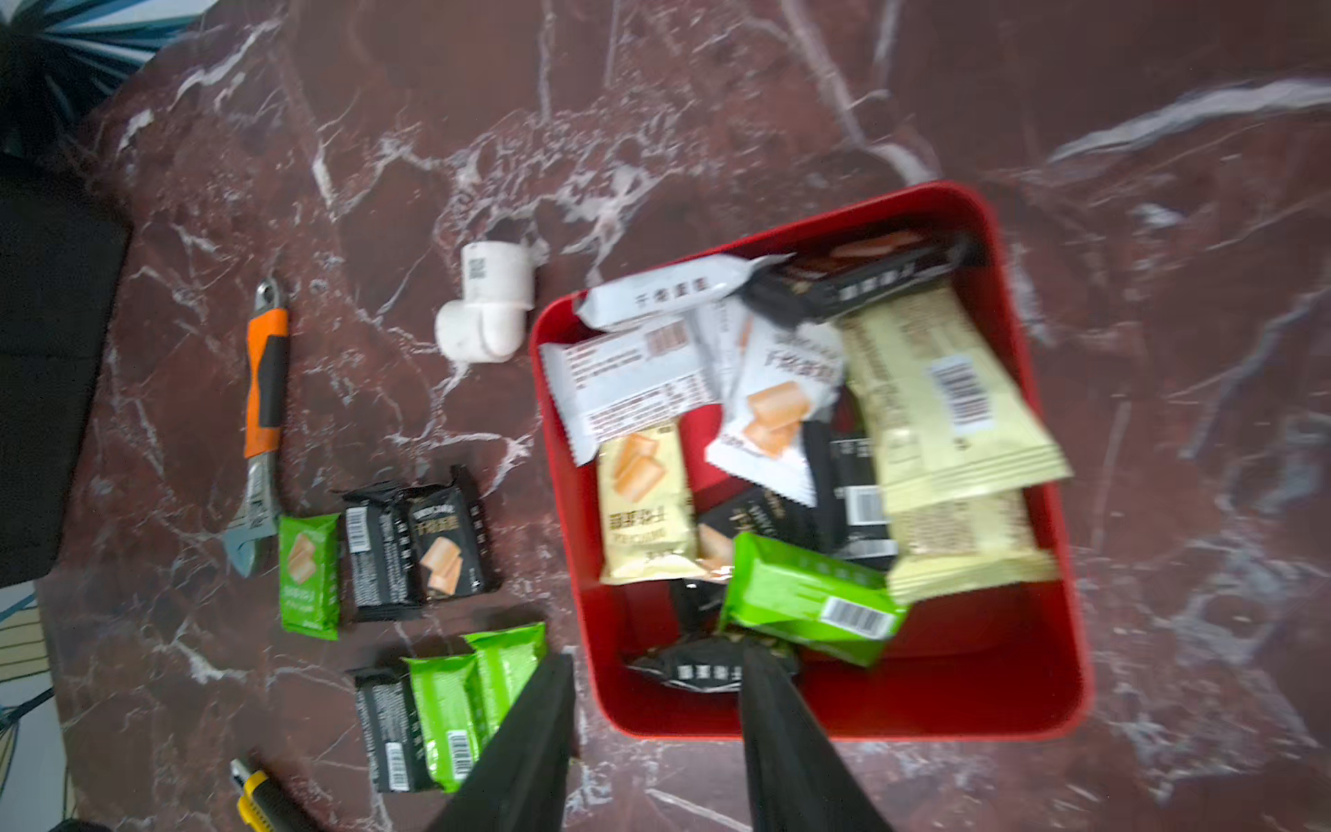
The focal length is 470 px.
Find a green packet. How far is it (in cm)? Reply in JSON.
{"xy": [820, 602], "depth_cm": 19.9}
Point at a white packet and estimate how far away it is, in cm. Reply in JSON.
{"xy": [626, 379], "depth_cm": 22.6}
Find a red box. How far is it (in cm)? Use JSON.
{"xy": [981, 671], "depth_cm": 19.8}
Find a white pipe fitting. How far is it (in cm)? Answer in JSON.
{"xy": [482, 322], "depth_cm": 24.9}
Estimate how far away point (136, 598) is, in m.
0.41
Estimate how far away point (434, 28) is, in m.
0.29
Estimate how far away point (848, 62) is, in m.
0.22
